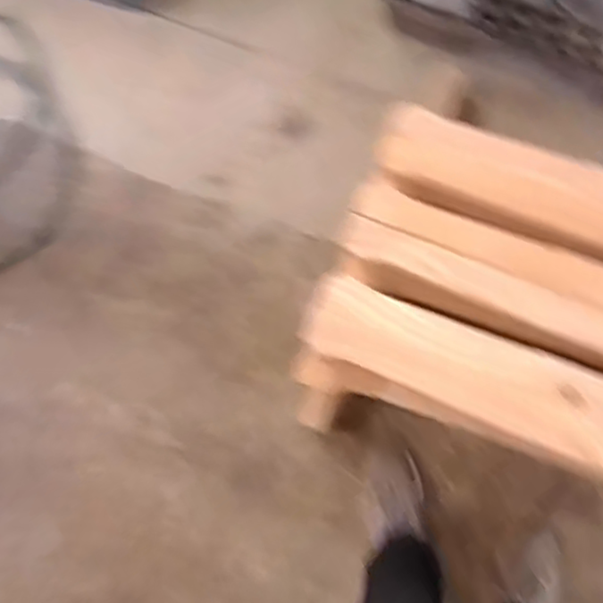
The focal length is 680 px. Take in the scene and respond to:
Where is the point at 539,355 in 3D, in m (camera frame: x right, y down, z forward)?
(0.355, 0.077, 0.991)

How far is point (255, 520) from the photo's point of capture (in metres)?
1.429

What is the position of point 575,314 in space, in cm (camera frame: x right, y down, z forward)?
(42.7, 2.0, 101.9)

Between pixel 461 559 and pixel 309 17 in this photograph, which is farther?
pixel 309 17

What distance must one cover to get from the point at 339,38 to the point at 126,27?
495mm

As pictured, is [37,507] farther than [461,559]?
Yes

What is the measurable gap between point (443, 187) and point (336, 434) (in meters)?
0.556

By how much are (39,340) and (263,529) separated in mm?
603

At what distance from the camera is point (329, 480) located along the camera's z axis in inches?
55.12

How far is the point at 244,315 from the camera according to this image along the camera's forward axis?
4.909ft

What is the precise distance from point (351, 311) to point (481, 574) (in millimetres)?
617

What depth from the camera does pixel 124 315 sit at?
5.011 ft

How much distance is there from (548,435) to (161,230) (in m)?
0.933

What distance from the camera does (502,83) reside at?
4.772 ft

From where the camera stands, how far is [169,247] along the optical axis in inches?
60.55

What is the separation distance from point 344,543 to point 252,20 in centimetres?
116.2

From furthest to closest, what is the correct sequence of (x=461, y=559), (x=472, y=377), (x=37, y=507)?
(x=37, y=507), (x=461, y=559), (x=472, y=377)

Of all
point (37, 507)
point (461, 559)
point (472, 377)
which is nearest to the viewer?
point (472, 377)

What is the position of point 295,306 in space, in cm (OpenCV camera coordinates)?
(-0.4, 0.3, 147.3)

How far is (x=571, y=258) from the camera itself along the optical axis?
100.9cm

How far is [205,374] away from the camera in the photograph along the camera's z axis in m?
1.486

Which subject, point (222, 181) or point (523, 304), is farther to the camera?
point (222, 181)

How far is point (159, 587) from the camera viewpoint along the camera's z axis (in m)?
1.450
